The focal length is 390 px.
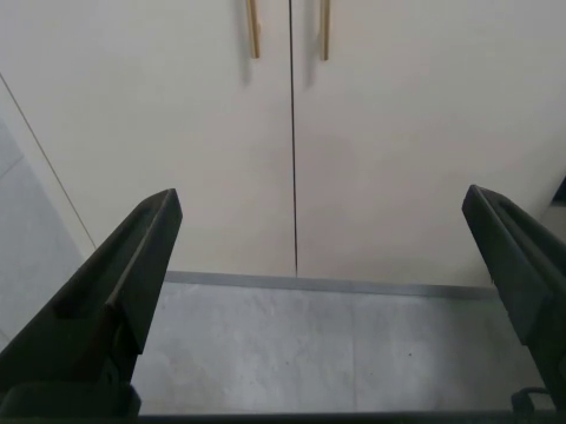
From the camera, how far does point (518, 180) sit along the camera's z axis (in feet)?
1.866

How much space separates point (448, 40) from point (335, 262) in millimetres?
427

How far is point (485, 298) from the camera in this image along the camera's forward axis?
82.5cm

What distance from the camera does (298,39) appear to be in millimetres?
463

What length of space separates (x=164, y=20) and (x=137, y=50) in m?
0.056

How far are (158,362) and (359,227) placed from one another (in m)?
0.479

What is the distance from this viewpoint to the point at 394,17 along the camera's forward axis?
1.429 feet

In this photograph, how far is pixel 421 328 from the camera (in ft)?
2.576

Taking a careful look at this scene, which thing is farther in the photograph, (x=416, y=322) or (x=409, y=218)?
(x=416, y=322)

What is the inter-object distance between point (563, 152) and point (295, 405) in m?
0.606

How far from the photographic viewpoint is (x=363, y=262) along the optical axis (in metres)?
0.726

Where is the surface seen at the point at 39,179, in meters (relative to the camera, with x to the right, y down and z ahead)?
(-0.411, -0.054, 0.651)

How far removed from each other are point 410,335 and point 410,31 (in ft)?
1.927

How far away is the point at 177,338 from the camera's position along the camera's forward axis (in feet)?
2.607

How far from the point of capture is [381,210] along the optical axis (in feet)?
2.078

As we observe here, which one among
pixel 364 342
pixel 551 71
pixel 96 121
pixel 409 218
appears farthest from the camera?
pixel 364 342

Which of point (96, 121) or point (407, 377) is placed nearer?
point (96, 121)

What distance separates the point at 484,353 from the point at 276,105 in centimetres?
63.5

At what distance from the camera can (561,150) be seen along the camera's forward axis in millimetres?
526

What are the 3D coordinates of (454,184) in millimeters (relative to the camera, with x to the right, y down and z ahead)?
(269, -43, 585)

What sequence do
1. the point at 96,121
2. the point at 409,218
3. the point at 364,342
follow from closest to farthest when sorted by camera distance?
1. the point at 96,121
2. the point at 409,218
3. the point at 364,342

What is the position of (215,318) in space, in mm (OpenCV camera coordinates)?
(-146, 231, 823)
